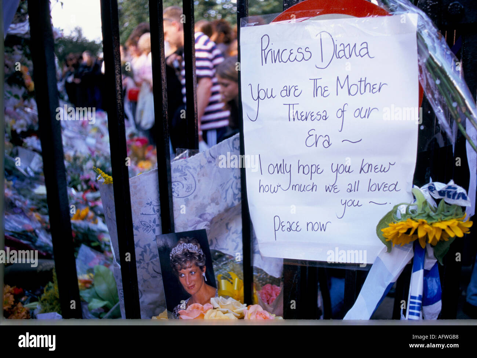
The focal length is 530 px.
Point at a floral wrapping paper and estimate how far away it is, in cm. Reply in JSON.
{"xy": [197, 210], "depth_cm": 94.2}
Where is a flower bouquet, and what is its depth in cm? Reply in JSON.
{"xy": [225, 311], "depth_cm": 89.5}
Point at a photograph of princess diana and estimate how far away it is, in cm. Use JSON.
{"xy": [186, 270], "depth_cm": 91.9}
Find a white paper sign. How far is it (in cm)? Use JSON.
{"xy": [328, 133], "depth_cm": 84.5}
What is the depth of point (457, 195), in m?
0.798
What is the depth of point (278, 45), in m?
0.848
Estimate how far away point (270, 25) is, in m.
0.849
